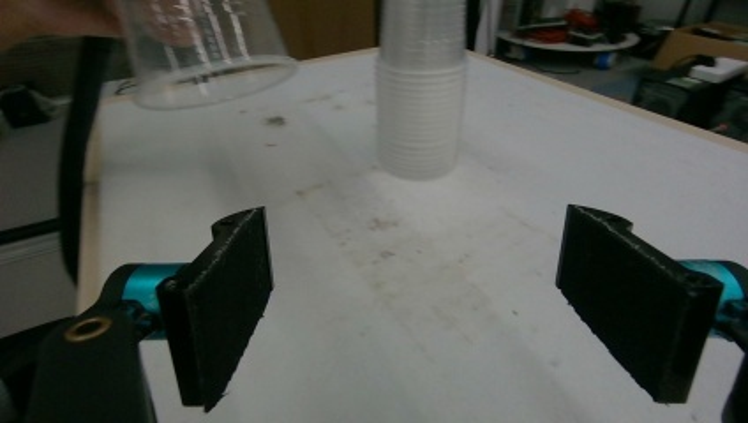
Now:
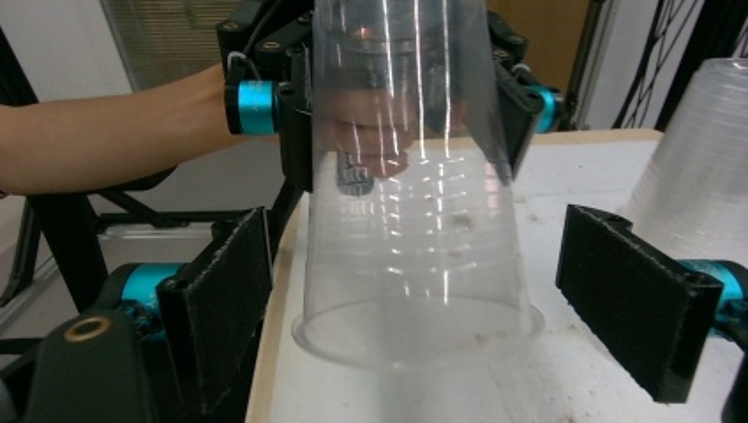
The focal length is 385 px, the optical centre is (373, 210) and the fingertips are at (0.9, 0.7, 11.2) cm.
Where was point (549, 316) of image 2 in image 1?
[356, 165]
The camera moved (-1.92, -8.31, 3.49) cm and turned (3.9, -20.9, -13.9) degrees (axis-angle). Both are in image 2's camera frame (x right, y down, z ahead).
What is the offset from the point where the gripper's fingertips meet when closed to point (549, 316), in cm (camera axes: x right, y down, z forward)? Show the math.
In image 1: (356, 165)
Lens distortion: small
Without the rotation = (356, 165) rotated by (-3.9, 20.9, 13.9) degrees = (508, 204)
Parallax in y = 204 − 316 = -112 px
Pixels from centre = 204 − 210 = -6 px
Depth = (focal length × move down − pixels from centre × move ahead) ÷ parallax = (385 × (-8.31) − (-6) × 3.49) ÷ (-112) = (-3199.35 − (-20.94)) ÷ (-112) = -3178.41 ÷ (-112) = 28.4 cm
Right of the camera = (x − centre x) × depth ÷ focal length = (549 − 373) × 28.4 ÷ 385 = 13.0 cm
Down from the camera = (y − centre y) × depth ÷ focal length = (316 − 210) × 28.4 ÷ 385 = 7.8 cm
Offset = (right, down, depth) − fingertips = (13.0, 7.8, 28.4) − (0.9, 0.7, 11.2) = (12.1, 7.1, 17.2) cm
Is that point where the fingertips would close? no
